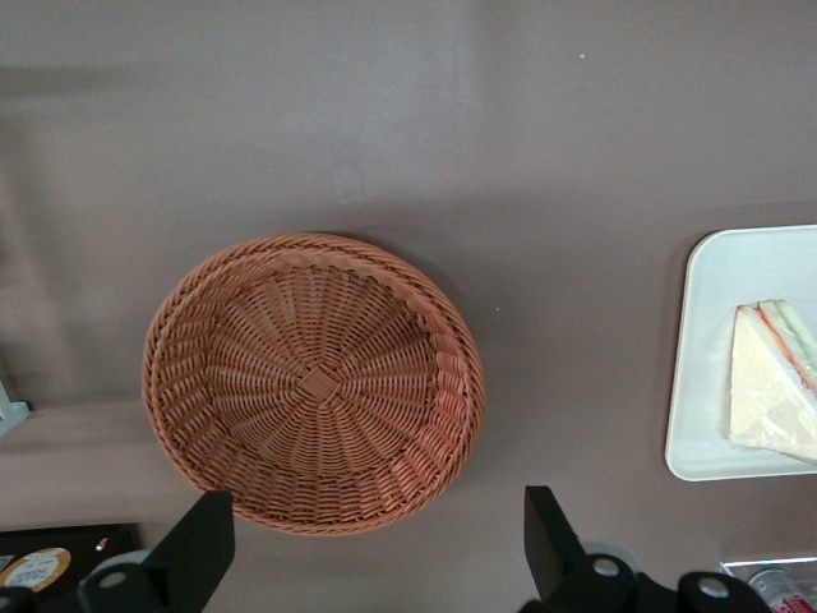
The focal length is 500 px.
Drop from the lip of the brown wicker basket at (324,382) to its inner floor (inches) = 1.9
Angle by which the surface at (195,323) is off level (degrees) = 59
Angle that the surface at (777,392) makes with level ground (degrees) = 56
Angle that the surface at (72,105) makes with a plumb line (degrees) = 90
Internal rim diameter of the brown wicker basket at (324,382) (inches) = 10.8
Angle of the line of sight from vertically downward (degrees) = 18
